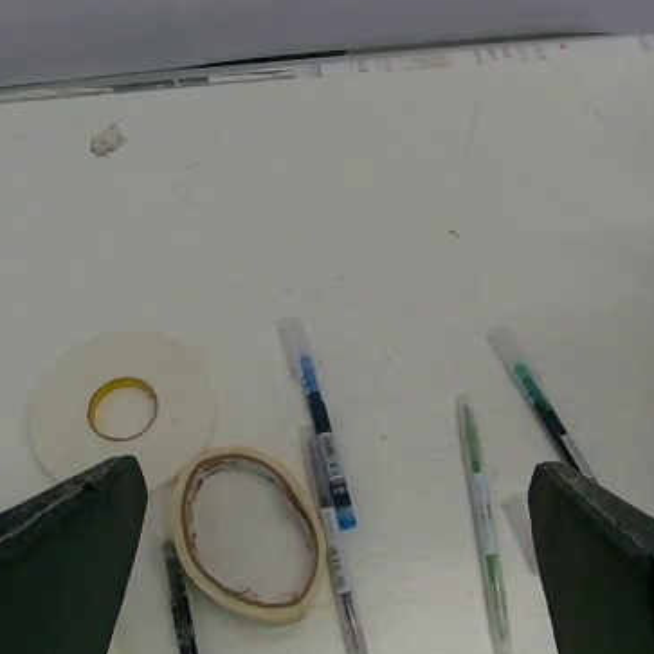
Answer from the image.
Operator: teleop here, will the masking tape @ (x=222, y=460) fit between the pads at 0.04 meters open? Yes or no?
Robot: no
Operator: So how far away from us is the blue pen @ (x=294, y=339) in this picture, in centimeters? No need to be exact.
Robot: 45
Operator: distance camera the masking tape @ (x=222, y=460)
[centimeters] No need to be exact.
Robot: 41
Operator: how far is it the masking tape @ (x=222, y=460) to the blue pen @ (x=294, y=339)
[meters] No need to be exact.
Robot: 0.09
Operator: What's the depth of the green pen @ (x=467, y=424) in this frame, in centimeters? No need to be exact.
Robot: 43
